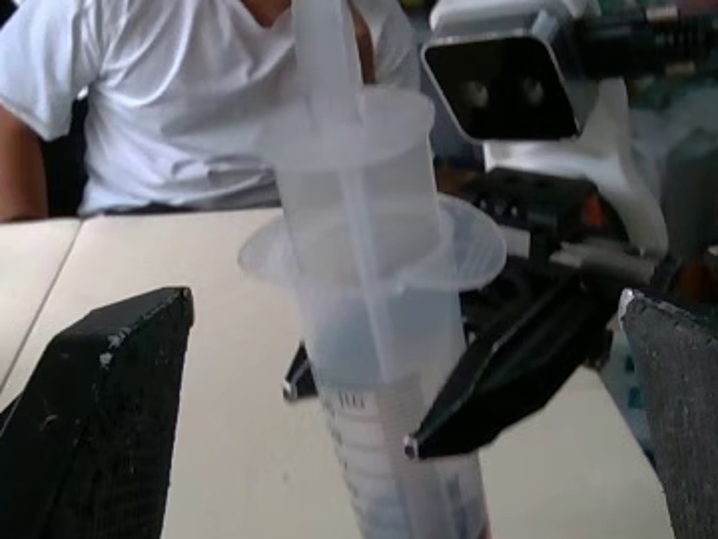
So is the surface at [72, 82] further from the camera than 0.5 m, would you say? Answer yes or no. -> Yes
So is the plunger at [336, 46] further from the camera than 0.1 m, would you say? Answer yes or no. -> Yes
So is the surface at [499, 260] further from the camera than 0.08 m, would you say? Answer yes or no. -> Yes
So is the surface at [138, 130] further from the camera than 2 m, would you say? Answer yes or no. -> No
So is the surface at [423, 400] further from the camera than 0.28 m, would you say? Answer yes or no. -> No
